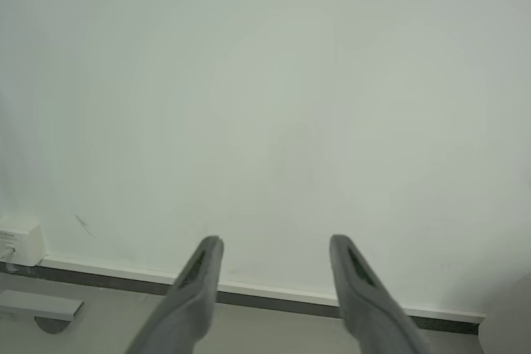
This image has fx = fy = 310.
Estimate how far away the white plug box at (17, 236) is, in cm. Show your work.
True size: about 10.6 cm
Endpoints: (17, 216), (17, 264)
Size in pixels = 264 - 216 = 48 px
Distance from the camera = focal length * true size / size in pixels = 310 * 10.6 / 48 = 68.5 cm
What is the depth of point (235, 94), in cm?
54.4
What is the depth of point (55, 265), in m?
0.717
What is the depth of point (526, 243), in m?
0.670
